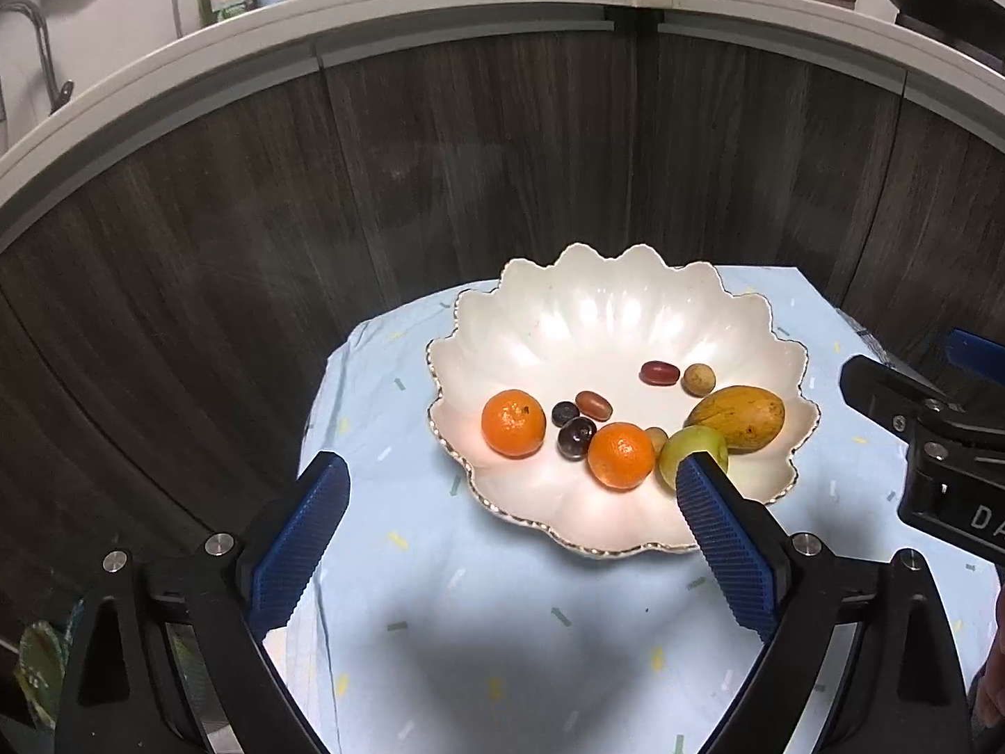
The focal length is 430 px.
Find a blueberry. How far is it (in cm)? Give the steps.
Location: (573, 440)
Edges: (566, 458), (583, 417)
Apparent size = √((583 - 566)² + (458 - 417)²) = 44 px
Actual size ≈ 3.1 cm
Depth = focal length · actual size / apparent size = 430 · 3.1 / 44 = 30.3 cm
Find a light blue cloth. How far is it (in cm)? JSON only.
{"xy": [446, 638], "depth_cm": 20.8}
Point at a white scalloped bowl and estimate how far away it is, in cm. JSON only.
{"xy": [577, 324], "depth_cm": 37.9}
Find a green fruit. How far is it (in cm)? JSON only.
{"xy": [693, 440], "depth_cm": 24.6}
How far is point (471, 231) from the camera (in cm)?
51.2
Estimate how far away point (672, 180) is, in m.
0.578
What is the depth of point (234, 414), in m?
0.421
